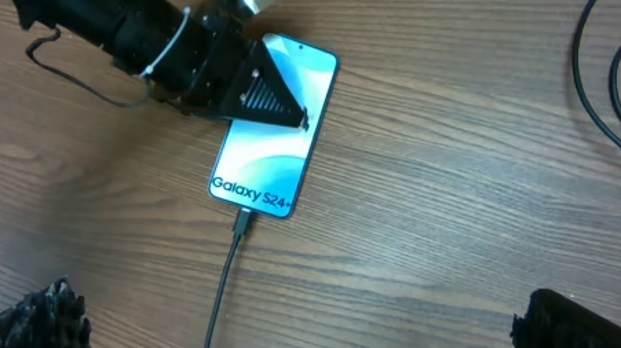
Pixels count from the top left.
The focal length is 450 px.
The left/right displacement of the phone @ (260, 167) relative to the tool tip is 0.046 metres to the left.
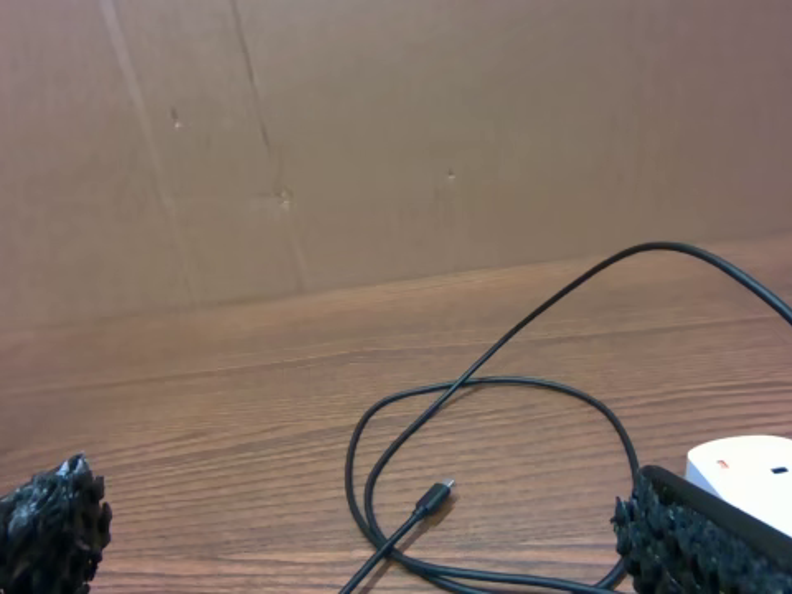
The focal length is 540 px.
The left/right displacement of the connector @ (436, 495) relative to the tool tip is 0.037 metres to the right.
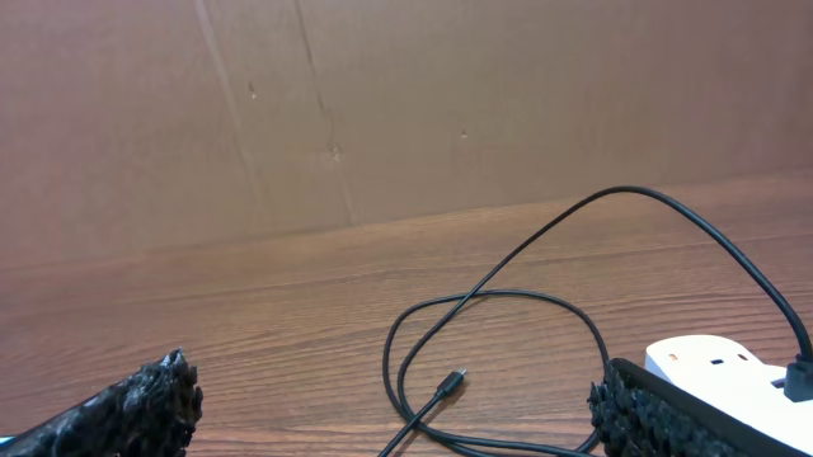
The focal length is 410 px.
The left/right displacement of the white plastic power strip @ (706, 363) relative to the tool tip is 0.203 metres to the right.
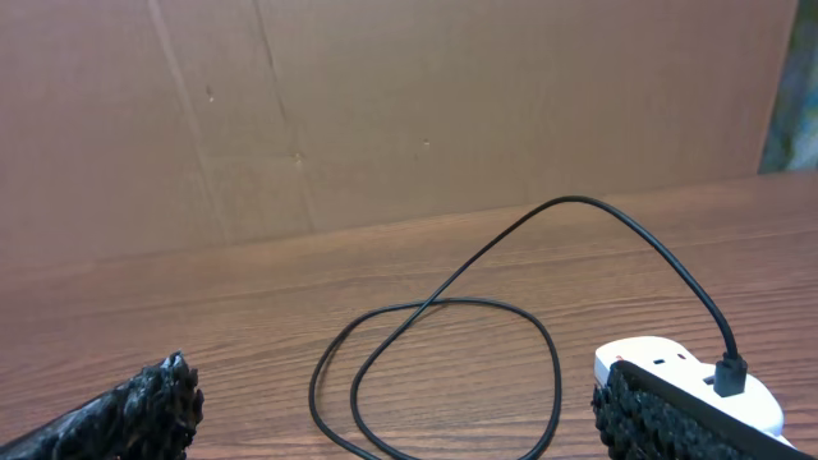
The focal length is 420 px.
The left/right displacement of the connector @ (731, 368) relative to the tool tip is 0.171 metres to the right.
